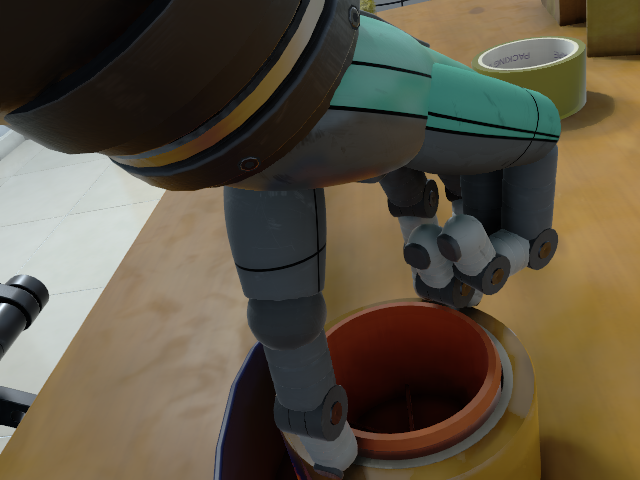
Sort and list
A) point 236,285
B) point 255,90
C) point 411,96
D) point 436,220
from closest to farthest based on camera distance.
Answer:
point 255,90 → point 411,96 → point 436,220 → point 236,285

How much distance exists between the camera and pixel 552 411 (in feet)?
0.87

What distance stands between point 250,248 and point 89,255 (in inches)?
86.36

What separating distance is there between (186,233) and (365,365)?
0.26 m

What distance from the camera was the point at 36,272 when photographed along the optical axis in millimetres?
2180

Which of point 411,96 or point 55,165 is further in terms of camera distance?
point 55,165

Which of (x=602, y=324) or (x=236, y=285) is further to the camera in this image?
(x=236, y=285)

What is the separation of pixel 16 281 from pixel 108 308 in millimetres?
373

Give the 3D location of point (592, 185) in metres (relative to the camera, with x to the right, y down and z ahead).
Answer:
(0.185, -0.037, 0.414)

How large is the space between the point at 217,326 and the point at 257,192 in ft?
0.76

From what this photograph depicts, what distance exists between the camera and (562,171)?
0.44 meters

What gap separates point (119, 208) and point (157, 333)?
2.25 m

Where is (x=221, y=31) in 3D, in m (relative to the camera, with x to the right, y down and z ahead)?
(-0.013, -0.027, 0.080)

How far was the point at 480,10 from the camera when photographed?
881mm

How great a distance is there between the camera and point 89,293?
196.7cm

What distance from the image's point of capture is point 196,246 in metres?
0.47

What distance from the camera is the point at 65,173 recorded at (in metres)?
3.03

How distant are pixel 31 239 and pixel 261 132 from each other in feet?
8.54

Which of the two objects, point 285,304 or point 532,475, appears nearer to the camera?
point 285,304

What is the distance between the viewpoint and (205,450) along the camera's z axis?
11.51 inches

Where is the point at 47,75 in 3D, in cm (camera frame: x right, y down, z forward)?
(-3.6, -2.1, 8.0)

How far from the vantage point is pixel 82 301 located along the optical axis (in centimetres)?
193.4

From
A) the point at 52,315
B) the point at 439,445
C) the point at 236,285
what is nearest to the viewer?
the point at 439,445
